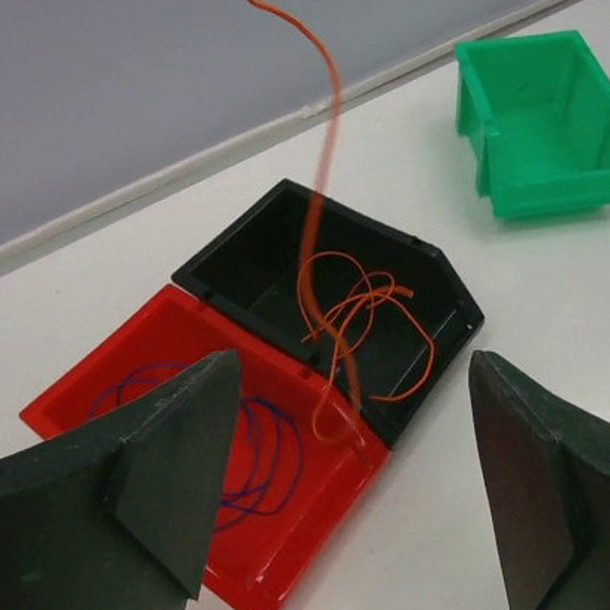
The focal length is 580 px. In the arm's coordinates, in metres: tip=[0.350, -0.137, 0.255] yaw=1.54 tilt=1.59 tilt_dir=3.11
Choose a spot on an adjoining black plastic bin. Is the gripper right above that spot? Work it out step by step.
Adjoining black plastic bin: at (242, 273)
Spot straight below the gripper: (402, 592)
Error right in the image ~ -0.111 m
Error up in the image ~ 0.211 m
Image right, in the arm's axes = (cos(yaw), sin(yaw)) = (cos(1.54), sin(1.54)) = (0.031, 1.000)
Image up, in the arm's axes = (-sin(yaw), cos(yaw)) = (-1.000, 0.031)
Move = error right * image right + error up * image up = -0.111 * (0.031, 1.000) + 0.211 * (-1.000, 0.031) = (-0.214, -0.104) m
Goal = tip + move = (0.350, -0.137) + (-0.214, -0.104) = (0.136, -0.241) m
Distance to move = sqrt((-0.214)**2 + (-0.104)**2) = 0.238 m
Lined up (within 0.02 m)? 0.238 >= 0.02, so no
